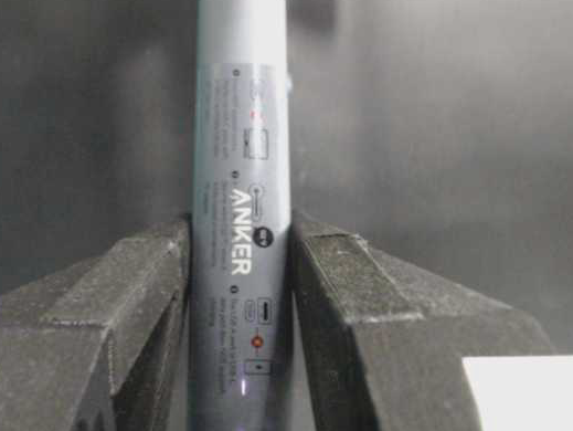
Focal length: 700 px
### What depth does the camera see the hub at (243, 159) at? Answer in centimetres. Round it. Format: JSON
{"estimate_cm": 15}

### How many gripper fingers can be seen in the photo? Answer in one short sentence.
Two gripper fingers can be seen.

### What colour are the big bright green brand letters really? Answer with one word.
White

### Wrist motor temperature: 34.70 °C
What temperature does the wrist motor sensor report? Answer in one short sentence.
The wrist motor temperature is 34.70 °C.

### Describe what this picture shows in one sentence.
A long silver Anker item with printed text and small diagrams lies between a pair of dark gripper fingers over a grey surface.

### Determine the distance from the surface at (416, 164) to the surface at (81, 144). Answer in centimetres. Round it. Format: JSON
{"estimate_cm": 13}

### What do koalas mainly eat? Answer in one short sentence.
Koalas mainly eat eucalyptus leaves.

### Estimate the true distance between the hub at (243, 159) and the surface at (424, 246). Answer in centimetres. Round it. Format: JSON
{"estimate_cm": 13}

